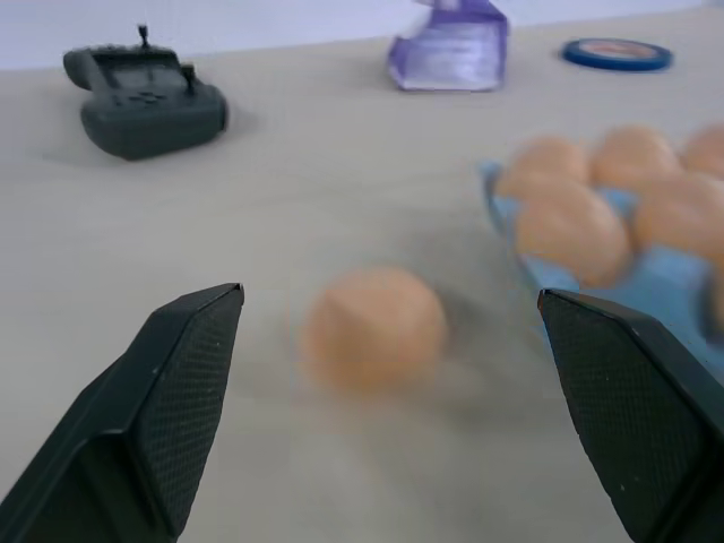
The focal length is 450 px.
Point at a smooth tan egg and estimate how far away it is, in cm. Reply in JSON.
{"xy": [635, 157], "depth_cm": 19.1}
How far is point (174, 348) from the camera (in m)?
0.067
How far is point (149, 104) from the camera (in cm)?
30.8
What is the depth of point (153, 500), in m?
0.061
